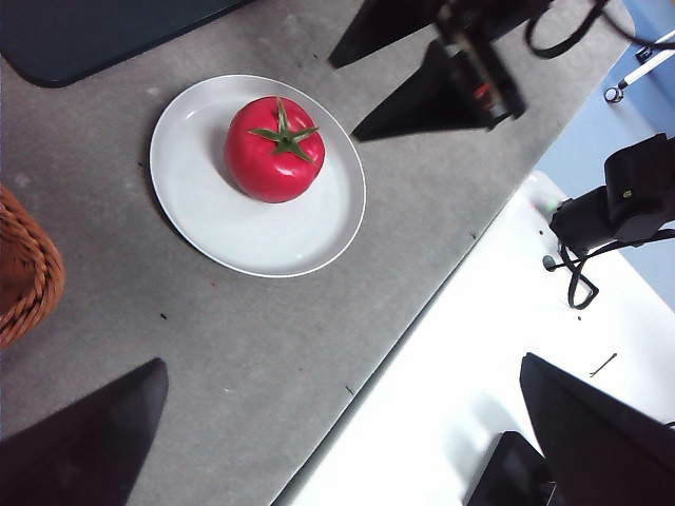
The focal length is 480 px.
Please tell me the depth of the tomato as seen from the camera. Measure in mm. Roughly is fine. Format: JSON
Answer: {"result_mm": 368}
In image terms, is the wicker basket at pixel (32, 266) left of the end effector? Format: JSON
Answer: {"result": true}
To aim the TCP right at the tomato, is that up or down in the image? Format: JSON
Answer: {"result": "up"}
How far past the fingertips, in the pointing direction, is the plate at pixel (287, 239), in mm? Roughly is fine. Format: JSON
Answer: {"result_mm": 287}
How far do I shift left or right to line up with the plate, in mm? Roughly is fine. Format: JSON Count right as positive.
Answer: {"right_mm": -51}
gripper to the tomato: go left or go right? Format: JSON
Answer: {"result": "left"}
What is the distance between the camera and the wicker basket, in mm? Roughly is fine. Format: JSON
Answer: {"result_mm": 274}
